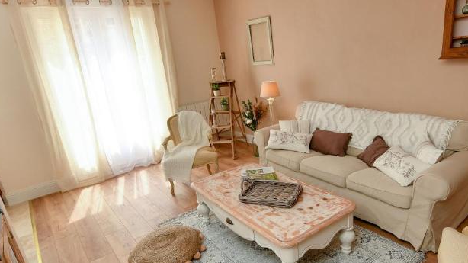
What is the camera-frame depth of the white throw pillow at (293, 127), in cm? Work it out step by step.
Opposite edges: (278, 126), (310, 127)
Actual size parallel to the image plane ≈ 37.3 cm
Apparent size = √((310 − 278)² + (127 − 126)²) = 32 px
Focal length ≈ 320 px
Depth = focal length × actual size ÷ apparent size = 320 × 37.3 ÷ 32 = 373.0 cm
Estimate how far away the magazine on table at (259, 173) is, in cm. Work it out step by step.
Opposite edges: (241, 174), (277, 174)
Actual size parallel to the image plane ≈ 30.7 cm
Apparent size = 277 − 241 = 36 px
Depth = focal length × actual size ÷ apparent size = 320 × 30.7 ÷ 36 = 272.9 cm
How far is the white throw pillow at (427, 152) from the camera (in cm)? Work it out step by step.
Opposite edges: (416, 146), (440, 160)
Actual size parallel to the image plane ≈ 22.3 cm
Apparent size = √((440 − 416)² + (160 − 146)²) = 28 px
Depth = focal length × actual size ÷ apparent size = 320 × 22.3 ÷ 28 = 254.9 cm
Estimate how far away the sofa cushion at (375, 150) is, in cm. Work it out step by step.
Opposite edges: (362, 161), (384, 140)
Actual size parallel to the image plane ≈ 28.6 cm
Apparent size = √((384 − 362)² + (161 − 140)²) = 30 px
Depth = focal length × actual size ÷ apparent size = 320 × 28.6 ÷ 30 = 305.1 cm
